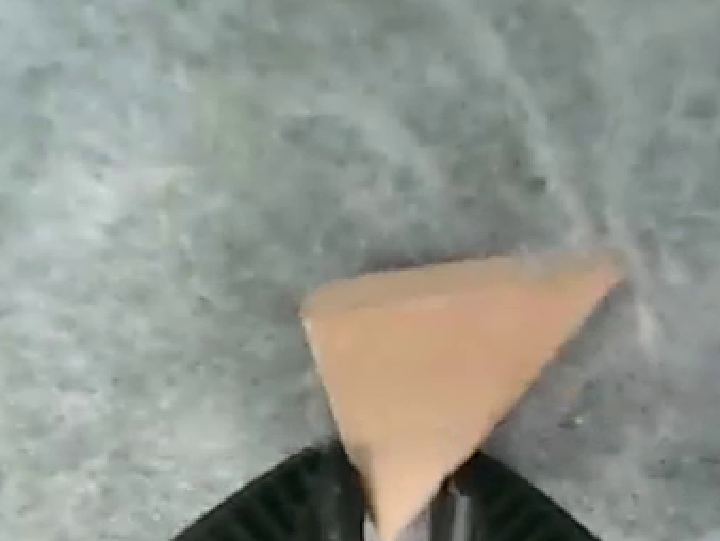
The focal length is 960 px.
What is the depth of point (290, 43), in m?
0.100
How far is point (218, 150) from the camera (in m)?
0.105
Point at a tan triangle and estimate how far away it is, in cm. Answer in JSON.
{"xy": [437, 361], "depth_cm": 10.6}
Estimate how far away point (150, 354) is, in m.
0.115
